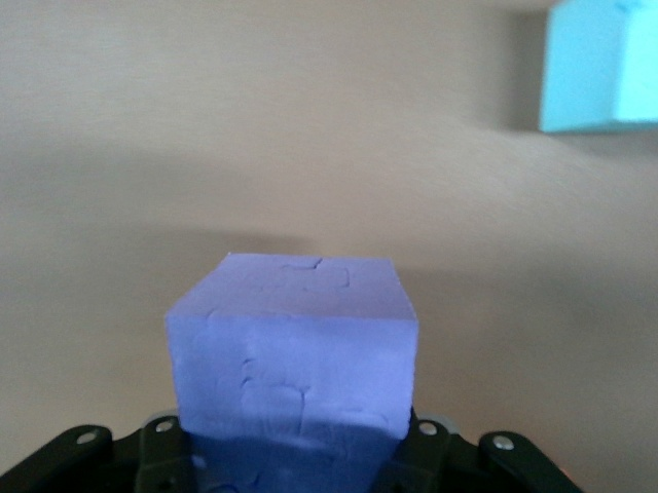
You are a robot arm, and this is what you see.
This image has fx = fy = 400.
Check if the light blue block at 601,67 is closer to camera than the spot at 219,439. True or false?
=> False.
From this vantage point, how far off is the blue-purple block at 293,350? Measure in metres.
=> 0.108 m.
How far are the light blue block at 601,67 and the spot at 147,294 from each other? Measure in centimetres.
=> 25.3 cm.
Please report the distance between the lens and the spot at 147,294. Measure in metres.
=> 0.233 m.
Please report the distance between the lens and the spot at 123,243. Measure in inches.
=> 8.9 in.
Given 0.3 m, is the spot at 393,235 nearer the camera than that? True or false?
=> True.
